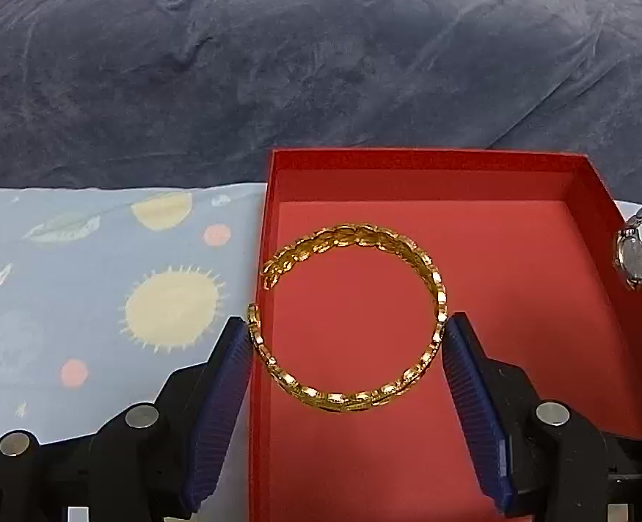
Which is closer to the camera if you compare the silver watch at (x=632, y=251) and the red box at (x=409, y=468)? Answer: The silver watch, it seems.
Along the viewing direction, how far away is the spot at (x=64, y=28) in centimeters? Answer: Somewhere near 62.5 cm.
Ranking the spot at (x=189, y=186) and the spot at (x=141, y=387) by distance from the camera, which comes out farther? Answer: The spot at (x=189, y=186) is deeper.
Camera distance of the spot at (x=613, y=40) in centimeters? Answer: I'd estimate 62.5 cm.
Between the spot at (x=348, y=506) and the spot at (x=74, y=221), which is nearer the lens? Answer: Closer: the spot at (x=348, y=506)
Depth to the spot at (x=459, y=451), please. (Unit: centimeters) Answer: Its depth is about 22.6 cm.
